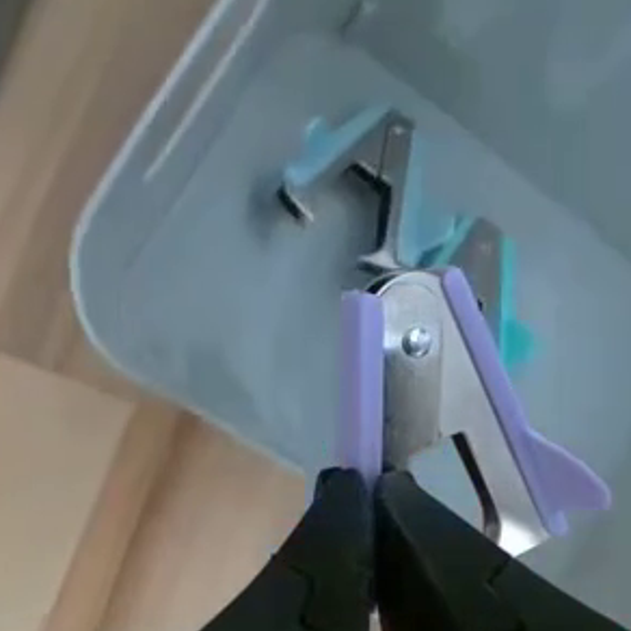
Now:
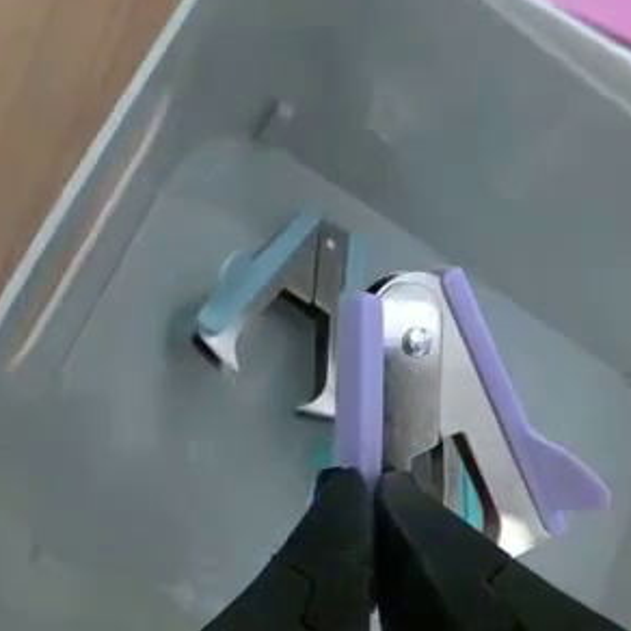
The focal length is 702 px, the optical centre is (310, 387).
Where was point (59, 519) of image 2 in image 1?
[157, 339]
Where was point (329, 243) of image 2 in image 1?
[397, 129]
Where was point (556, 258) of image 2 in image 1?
[596, 154]
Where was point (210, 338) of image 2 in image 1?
[293, 194]
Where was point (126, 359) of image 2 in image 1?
[219, 214]
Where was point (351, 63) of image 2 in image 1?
out of view
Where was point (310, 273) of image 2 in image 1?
[378, 152]
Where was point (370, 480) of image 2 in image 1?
on the gripper
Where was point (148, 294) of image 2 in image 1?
[240, 162]
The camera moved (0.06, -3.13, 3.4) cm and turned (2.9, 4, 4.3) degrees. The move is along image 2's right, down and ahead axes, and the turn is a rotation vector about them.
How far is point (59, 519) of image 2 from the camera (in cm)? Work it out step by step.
Same point in image 1: (157, 339)
Lens distortion: small
Corrected for the turn = (157, 339) rotated by (-2.9, -4, -4.3) degrees = (103, 388)
Disparity in y = 388 − 519 = -131 px
Pixels from centre = 388 − 387 = 1 px
Depth = (focal length × move down − pixels from centre × move ahead) / disparity = (702 × (-3.13) − 1 × 3.4) / (-131) = (-2197.26 − 3.4) / (-131) = -2200.66 / (-131) = 16.8 cm
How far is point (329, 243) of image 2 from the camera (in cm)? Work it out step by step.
Same point in image 1: (397, 129)
Lens distortion: small
Corrected for the turn = (397, 129) rotated by (-2.9, -4, -4.3) degrees = (329, 166)
Disparity in y = 166 − 243 = -77 px
Pixels from centre = 166 − 387 = -221 px
Depth = (focal length × move down − pixels from centre × move ahead) / disparity = (702 × (-3.13) − (-221) × 3.4) / (-77) = (-2197.26 − (-751.4)) / (-77) = -1445.86 / (-77) = 18.8 cm
